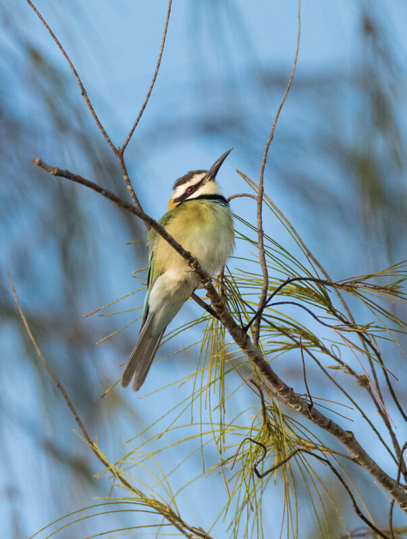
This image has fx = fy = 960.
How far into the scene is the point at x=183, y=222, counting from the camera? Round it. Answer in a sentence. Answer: The distance between the lens and the point at x=183, y=222 is 82 centimeters.
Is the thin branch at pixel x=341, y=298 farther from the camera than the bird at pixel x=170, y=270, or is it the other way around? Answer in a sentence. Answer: Checking the thin branch at pixel x=341, y=298 against the bird at pixel x=170, y=270, the farther from the camera turns out to be the bird.
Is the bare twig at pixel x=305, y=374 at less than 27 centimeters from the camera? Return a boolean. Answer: false
